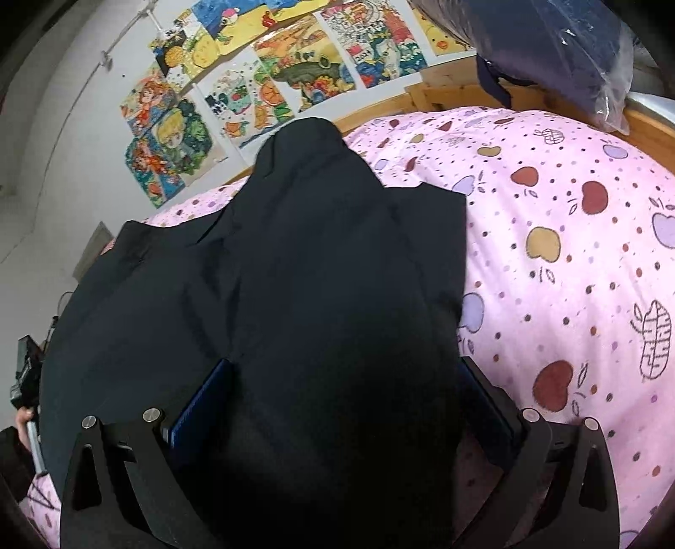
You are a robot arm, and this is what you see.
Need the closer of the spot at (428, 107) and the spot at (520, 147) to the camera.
the spot at (520, 147)
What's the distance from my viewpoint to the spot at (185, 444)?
around 2.3 inches
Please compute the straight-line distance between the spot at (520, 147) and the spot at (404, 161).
around 4.2 inches
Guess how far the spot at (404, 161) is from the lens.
around 7.8 inches
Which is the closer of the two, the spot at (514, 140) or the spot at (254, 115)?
the spot at (514, 140)
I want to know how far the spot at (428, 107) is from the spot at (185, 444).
around 36.1 inches
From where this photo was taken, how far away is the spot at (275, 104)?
around 29.1 inches
